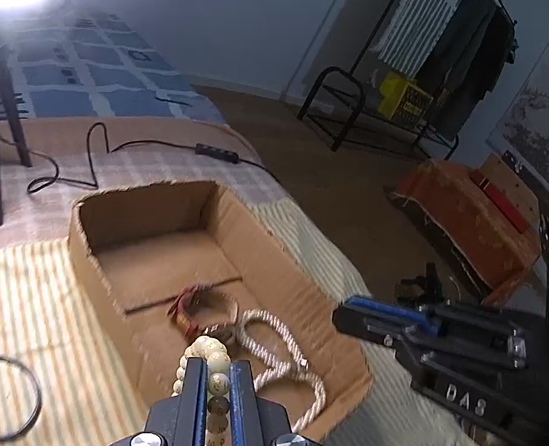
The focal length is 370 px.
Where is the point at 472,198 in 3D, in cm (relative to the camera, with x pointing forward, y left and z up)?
(150.7, -88.9, 13.5)

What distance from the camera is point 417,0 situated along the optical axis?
1.62 meters

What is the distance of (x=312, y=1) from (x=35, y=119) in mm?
1833

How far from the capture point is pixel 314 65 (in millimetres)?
2155

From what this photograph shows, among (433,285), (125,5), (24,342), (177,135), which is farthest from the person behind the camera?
(125,5)

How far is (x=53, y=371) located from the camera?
224mm

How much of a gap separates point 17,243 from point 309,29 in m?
2.06

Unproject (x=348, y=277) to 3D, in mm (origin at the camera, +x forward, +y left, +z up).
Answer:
(480, -97, -69)

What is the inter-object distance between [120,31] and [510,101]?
3.06 meters

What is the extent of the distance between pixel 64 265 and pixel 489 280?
63.62 inches

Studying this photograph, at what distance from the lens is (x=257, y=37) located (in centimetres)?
183.4

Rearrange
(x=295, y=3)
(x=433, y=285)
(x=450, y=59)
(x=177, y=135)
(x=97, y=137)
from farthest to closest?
(x=450, y=59)
(x=295, y=3)
(x=433, y=285)
(x=177, y=135)
(x=97, y=137)

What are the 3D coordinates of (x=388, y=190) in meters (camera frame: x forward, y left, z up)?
(1.877, -0.590, 0.178)

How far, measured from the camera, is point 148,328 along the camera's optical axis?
0.953 feet

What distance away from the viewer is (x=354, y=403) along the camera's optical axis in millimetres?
269

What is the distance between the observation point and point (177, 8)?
1.48 meters

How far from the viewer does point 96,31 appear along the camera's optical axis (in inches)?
38.40

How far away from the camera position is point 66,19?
1.00 meters

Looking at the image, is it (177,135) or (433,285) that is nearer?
(177,135)

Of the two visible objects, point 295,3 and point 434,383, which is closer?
point 434,383

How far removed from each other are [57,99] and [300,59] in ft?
5.84

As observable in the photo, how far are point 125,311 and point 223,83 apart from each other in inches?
72.67

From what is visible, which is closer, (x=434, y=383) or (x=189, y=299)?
(x=434, y=383)
